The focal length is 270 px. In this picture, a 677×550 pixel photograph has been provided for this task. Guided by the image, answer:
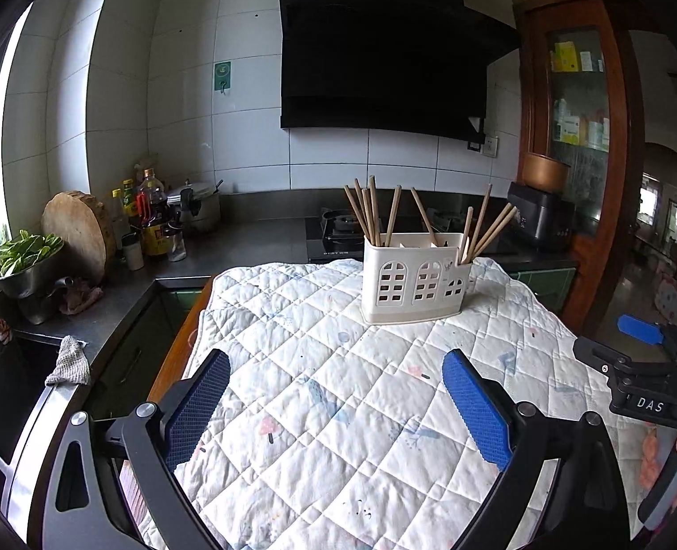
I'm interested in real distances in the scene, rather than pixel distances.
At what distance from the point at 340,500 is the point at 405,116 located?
46.91 inches

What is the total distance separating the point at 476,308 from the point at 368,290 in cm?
24.3

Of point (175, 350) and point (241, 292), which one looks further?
point (241, 292)

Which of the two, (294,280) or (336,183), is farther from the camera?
(336,183)

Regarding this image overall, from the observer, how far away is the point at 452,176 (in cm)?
117.6

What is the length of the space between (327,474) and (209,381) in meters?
0.221

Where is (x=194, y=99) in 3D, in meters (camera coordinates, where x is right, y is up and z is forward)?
(-0.608, 0.745, 0.866)

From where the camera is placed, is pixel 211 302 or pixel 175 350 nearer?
pixel 175 350

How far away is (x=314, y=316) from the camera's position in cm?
48.5

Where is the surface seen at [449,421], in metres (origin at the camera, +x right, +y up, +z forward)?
(0.138, -0.182, 0.285)

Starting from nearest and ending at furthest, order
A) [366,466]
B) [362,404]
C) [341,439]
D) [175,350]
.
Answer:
[366,466], [341,439], [362,404], [175,350]

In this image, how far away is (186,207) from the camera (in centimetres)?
76.5

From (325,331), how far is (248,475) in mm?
266

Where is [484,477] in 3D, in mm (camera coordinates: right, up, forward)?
(161, -222, 206)

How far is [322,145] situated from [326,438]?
1066 mm

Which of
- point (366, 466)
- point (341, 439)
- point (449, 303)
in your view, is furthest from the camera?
point (449, 303)

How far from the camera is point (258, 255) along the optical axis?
785mm

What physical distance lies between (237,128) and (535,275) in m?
1.302

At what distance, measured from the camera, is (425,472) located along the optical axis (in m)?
0.225

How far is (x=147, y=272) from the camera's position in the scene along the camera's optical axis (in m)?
0.681

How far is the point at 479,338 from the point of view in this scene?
426 mm

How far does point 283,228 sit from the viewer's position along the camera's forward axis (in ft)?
3.331

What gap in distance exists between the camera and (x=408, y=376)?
361 mm
